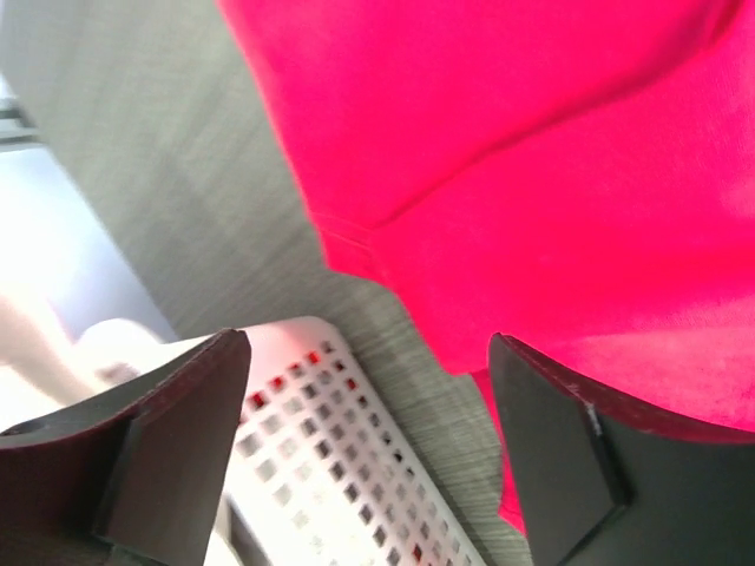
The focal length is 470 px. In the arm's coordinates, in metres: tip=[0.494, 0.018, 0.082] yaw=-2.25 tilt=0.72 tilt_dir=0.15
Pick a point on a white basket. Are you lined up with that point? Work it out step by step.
White basket: pixel (343, 471)
Where the gripper would land, going straight down: (433, 291)
Offset right in the image ≈ -0.015 m
Offset up in the image ≈ -0.067 m
Image right, in the arm's axes = (cos(yaw), sin(yaw)) = (cos(-2.25), sin(-2.25)) = (-0.628, -0.778)
Image up, in the arm's axes = (-sin(yaw), cos(yaw)) = (0.778, -0.628)
Move = offset right × image right + offset up × image up = -0.015 × (-0.628, -0.778) + (-0.067) × (0.778, -0.628) = (-0.043, 0.054) m
Goal = tip + move = (0.494, 0.018) + (-0.043, 0.054) = (0.451, 0.072) m
Distance to move = √((-0.043)² + 0.054²) = 0.069 m
Lined up (within 0.02 m)? 0.069 ≥ 0.02, so no
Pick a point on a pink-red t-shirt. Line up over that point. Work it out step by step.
Pink-red t-shirt: pixel (532, 178)
Where the gripper would land, going straight down: (433, 291)
Offset right in the image ≈ 0.031 m
Offset up in the image ≈ 0.047 m
Image right, in the arm's axes = (cos(yaw), sin(yaw)) = (cos(-2.25), sin(-2.25)) = (-0.628, -0.778)
Image up, in the arm's axes = (-sin(yaw), cos(yaw)) = (0.778, -0.628)
Move = offset right × image right + offset up × image up = 0.031 × (-0.628, -0.778) + 0.047 × (0.778, -0.628) = (0.017, -0.054) m
Goal = tip + move = (0.494, 0.018) + (0.017, -0.054) = (0.511, -0.036) m
Distance to move = √(0.017² + (-0.054)²) = 0.057 m
Lined up already (within 0.02 m)? 0.057 ≥ 0.02, so no
